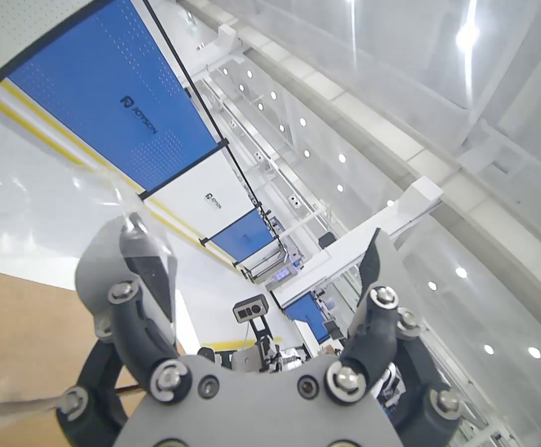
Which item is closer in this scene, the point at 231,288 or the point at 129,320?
the point at 129,320

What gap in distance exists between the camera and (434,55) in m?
3.969

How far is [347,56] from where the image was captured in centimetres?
530.4

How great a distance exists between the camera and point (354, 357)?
0.065 m

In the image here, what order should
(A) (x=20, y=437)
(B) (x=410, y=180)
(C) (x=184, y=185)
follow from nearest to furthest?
(A) (x=20, y=437), (C) (x=184, y=185), (B) (x=410, y=180)

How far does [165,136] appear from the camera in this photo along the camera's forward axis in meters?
2.120

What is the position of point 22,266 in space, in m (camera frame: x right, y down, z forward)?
(-0.431, 0.075, 0.371)

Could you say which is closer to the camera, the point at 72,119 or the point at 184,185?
the point at 72,119

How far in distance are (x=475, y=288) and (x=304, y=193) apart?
473.2 centimetres

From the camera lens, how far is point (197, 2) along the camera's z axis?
7.119 m

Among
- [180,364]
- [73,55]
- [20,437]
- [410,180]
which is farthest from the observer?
[410,180]

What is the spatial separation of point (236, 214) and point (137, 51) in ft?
7.761

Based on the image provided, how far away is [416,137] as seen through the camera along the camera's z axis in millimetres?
5208

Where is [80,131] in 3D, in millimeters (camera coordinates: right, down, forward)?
(-1522, -739, 1755)

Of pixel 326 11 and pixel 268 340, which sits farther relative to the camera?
pixel 326 11

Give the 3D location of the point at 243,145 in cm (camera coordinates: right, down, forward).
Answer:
(-86.0, -246.4, 741.4)

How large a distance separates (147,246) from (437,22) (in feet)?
18.119

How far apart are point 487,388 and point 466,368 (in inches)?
24.64

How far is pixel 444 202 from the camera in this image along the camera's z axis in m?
5.127

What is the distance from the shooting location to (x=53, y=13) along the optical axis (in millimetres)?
1202

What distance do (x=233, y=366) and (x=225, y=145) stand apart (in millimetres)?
2414

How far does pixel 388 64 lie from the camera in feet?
15.511

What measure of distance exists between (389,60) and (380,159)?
2120 millimetres
